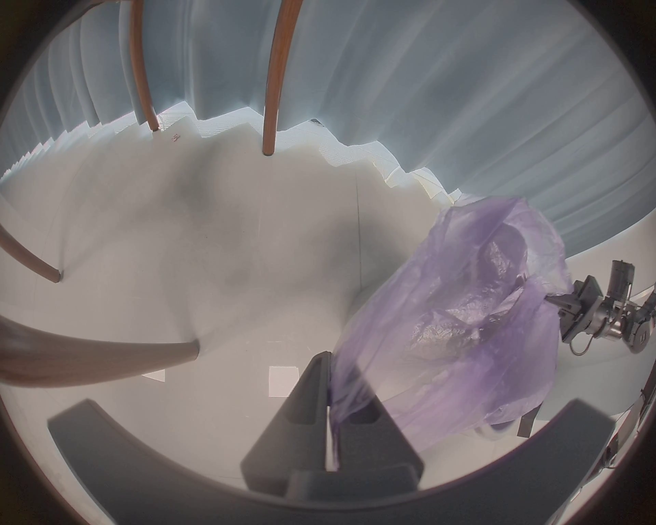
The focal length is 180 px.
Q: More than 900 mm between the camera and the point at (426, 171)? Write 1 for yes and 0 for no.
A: 0
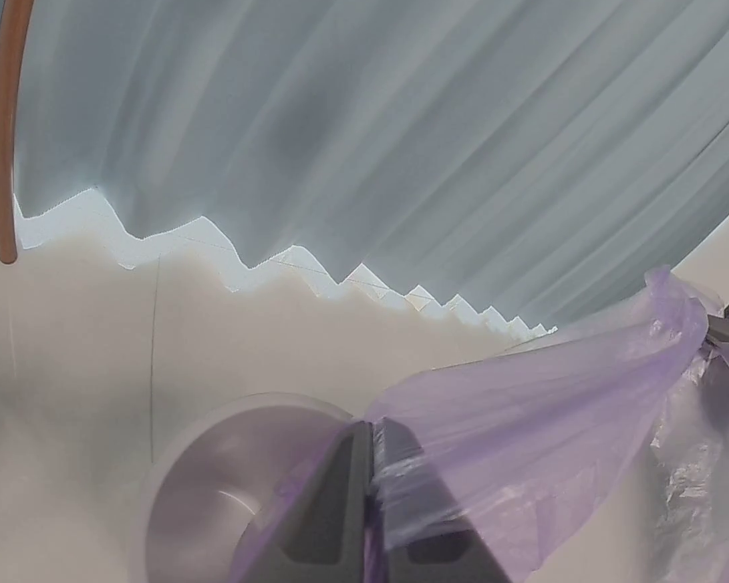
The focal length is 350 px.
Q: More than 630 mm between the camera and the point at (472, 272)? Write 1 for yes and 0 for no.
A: 1
